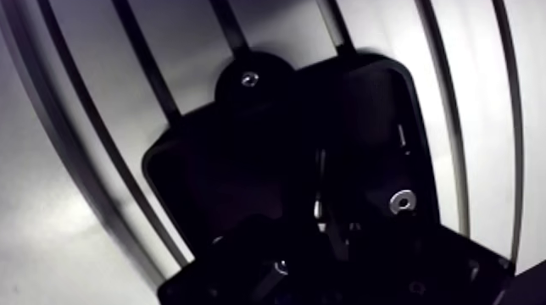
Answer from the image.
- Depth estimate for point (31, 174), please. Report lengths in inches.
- 7.3 in
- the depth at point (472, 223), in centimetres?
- 19.7 cm
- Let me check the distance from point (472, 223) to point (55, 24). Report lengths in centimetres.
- 30.8 cm
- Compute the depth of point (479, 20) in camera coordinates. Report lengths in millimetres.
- 145 mm
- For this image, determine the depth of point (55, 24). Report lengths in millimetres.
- 157 mm
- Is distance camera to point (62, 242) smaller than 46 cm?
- yes
